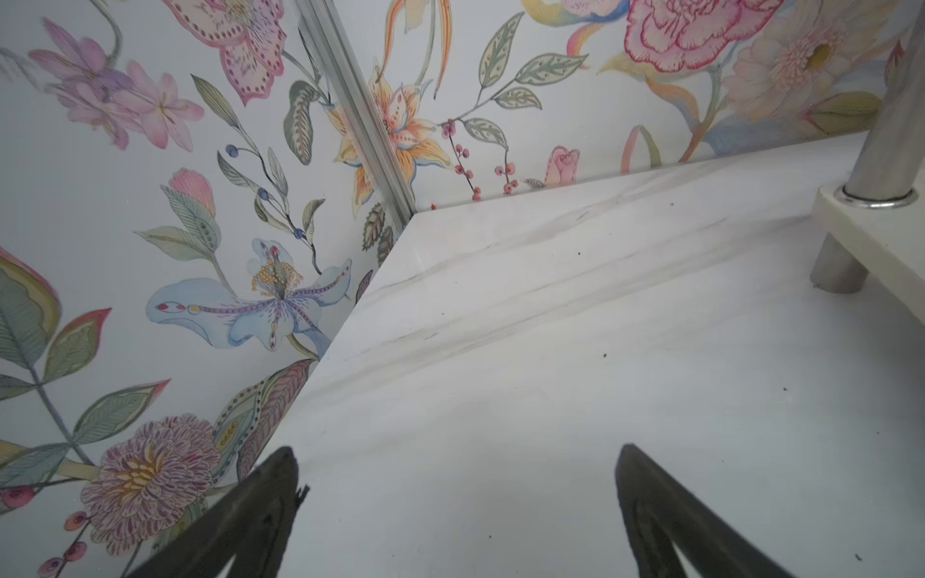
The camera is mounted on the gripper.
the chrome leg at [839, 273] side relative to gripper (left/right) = Right.
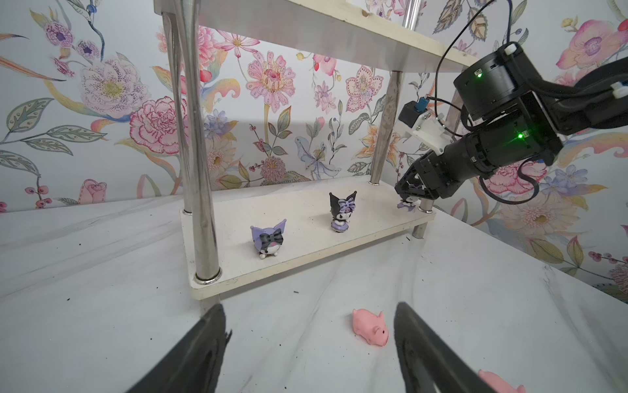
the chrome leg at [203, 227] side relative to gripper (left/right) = Left.
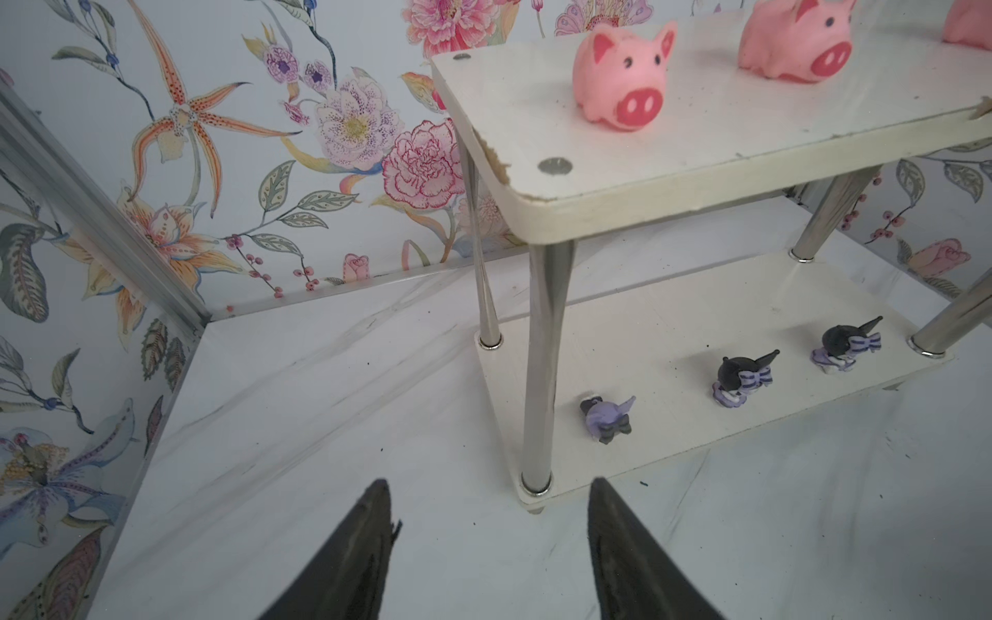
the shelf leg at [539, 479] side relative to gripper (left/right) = Right.
